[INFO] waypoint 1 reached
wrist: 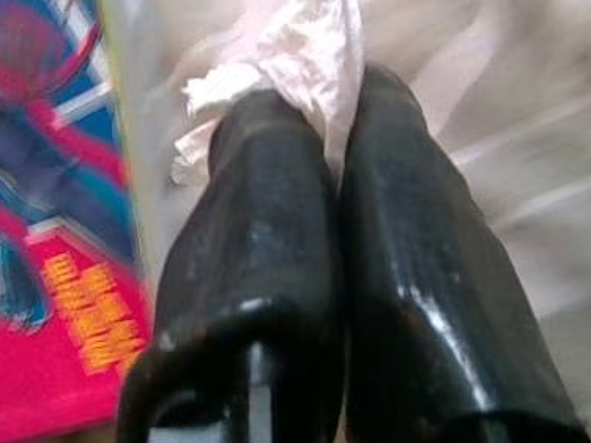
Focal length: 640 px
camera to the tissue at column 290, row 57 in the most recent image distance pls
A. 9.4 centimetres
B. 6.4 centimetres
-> A
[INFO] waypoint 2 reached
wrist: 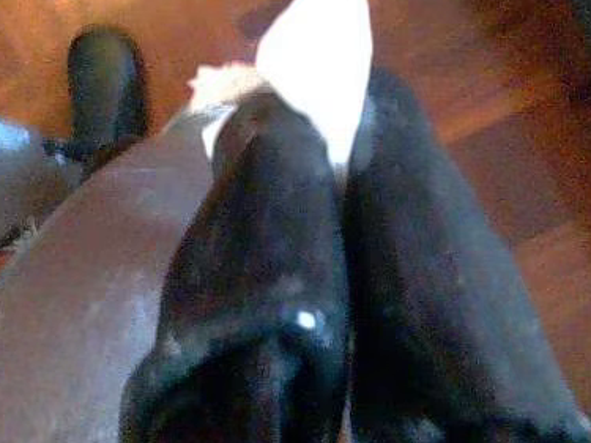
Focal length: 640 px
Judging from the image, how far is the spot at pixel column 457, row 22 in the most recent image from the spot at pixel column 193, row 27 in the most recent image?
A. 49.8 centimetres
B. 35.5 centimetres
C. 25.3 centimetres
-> C
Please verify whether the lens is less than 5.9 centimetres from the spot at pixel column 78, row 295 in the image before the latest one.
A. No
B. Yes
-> A
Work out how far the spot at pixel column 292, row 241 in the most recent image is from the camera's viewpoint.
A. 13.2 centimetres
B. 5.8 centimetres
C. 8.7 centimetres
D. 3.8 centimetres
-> B
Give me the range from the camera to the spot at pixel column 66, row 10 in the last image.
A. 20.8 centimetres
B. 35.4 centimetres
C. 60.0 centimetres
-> C
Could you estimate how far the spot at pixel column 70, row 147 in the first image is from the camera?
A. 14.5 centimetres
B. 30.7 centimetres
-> A
